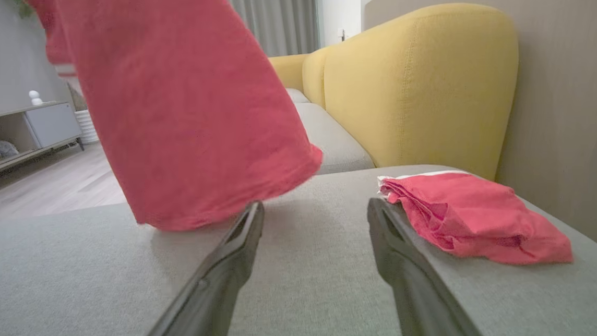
the surface at column 321, row 20 distance to camera (mm) = 3070
the surface at column 565, row 295 range from camera (mm) = 199
the surface at column 357, row 325 to the surface at column 565, row 295 dist (mm) = 192
the surface at column 188, row 165 distance from viewpoint (mm) = 289
the surface at column 357, row 325 distance from lens (mm) = 197
